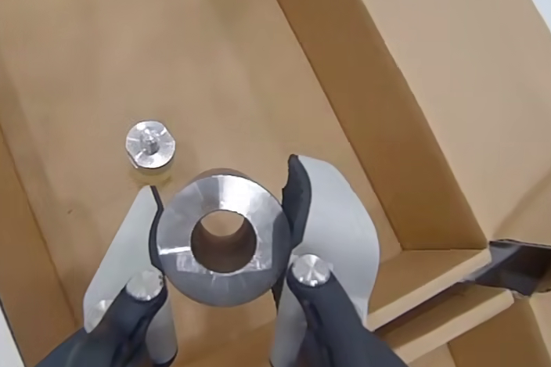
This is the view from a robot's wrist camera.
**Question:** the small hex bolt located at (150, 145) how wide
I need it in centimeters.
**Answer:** approximately 2.4 centimeters

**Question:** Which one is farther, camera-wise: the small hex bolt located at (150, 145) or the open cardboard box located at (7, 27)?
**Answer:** the open cardboard box

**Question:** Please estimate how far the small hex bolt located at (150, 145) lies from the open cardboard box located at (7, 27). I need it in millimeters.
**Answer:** approximately 140 millimeters

